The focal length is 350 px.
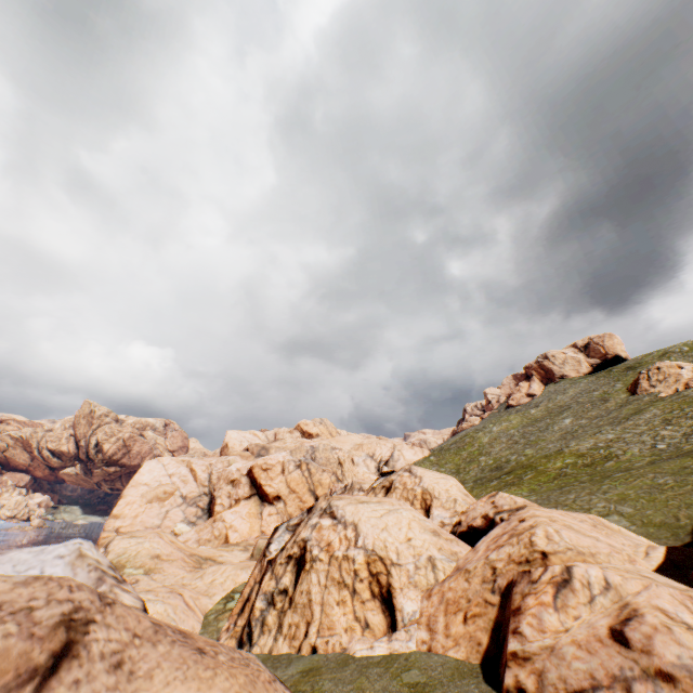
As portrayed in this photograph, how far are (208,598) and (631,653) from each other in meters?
22.1

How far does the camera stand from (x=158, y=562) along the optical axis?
29.5 meters

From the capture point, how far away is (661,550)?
13.0 meters

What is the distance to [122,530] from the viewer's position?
64625 mm

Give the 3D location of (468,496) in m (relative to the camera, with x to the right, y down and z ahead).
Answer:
(10.67, 13.13, 30.34)

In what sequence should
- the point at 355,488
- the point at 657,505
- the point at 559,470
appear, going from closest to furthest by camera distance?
the point at 657,505, the point at 559,470, the point at 355,488

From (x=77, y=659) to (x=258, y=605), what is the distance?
1340 cm

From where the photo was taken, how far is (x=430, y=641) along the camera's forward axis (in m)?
11.8

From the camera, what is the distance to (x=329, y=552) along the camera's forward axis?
16594 millimetres

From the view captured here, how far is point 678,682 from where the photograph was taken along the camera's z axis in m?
6.17

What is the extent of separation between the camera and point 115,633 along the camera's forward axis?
6617 millimetres

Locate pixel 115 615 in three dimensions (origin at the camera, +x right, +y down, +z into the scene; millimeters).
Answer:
(-4626, 5384, 6934)

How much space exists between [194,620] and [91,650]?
1677 cm

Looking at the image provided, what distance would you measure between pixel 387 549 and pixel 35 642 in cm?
1309

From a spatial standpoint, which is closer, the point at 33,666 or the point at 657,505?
the point at 33,666

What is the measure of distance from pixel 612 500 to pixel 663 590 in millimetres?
19162

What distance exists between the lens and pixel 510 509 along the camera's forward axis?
1867 centimetres

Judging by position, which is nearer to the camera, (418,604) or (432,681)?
(432,681)

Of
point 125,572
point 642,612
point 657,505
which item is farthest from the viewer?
point 125,572

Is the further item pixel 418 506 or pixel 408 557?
pixel 418 506

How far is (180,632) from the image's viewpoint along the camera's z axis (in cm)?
775

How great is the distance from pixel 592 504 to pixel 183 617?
26536 mm

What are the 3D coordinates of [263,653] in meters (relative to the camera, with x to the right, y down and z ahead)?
(-3.65, 13.54, 15.28)
